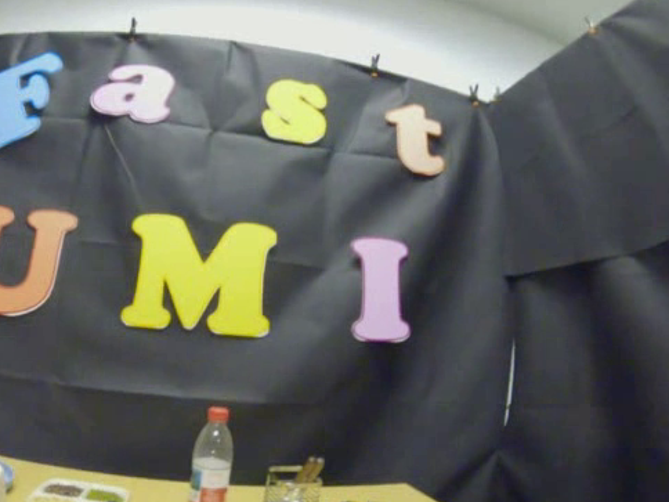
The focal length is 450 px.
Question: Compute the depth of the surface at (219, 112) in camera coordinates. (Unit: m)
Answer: 1.208m

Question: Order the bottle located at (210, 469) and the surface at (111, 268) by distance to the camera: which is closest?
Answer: The bottle located at (210, 469)

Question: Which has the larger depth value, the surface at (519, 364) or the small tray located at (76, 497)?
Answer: The surface at (519, 364)

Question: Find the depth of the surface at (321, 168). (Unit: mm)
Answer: 1261mm

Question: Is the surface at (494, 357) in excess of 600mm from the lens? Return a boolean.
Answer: True

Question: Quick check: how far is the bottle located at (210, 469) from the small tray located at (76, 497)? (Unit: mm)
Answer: 255mm

